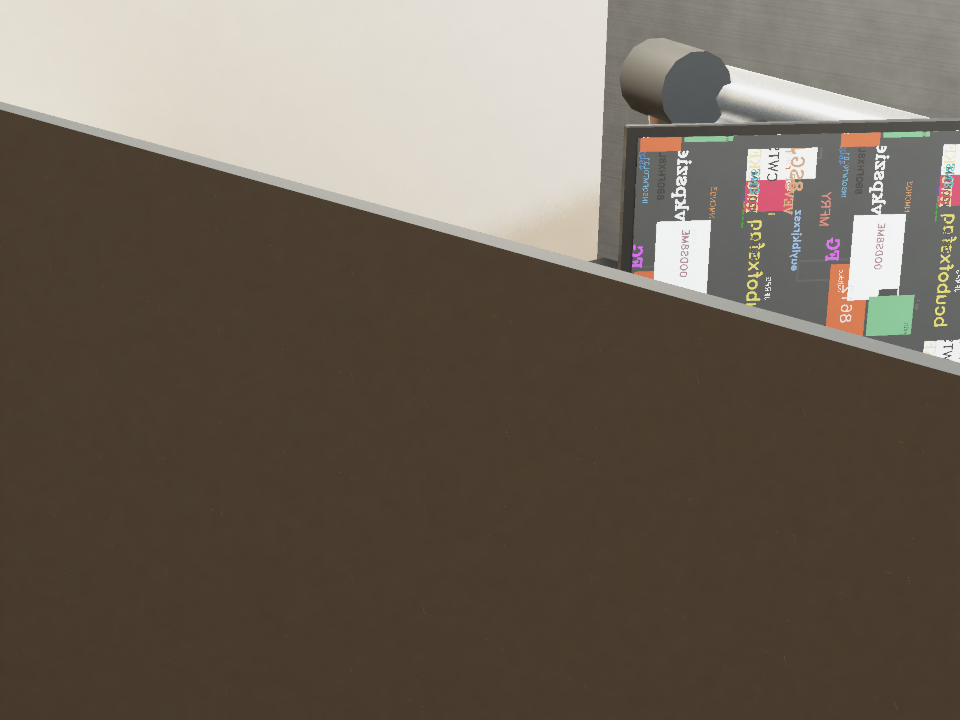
1. Which is nearer to the camera, would you say: the spot at pixel [815, 101] or the spot at pixel [759, 229]?
the spot at pixel [759, 229]
2. Under 200cm from the camera, the spot at pixel [643, 674]? Reply YES or NO.
YES
3. How far away does the spot at pixel [586, 618] sit from the point where this was shot, in cm?
129cm
4. The spot at pixel [652, 106]: less than 100cm from camera? Reply YES or NO.
NO
5. How far does the spot at pixel [767, 191] lie from the point of view of this shot, in cm?
152cm
6. Give me the depth of the spot at pixel [714, 179]. (Unit: cm)
151cm
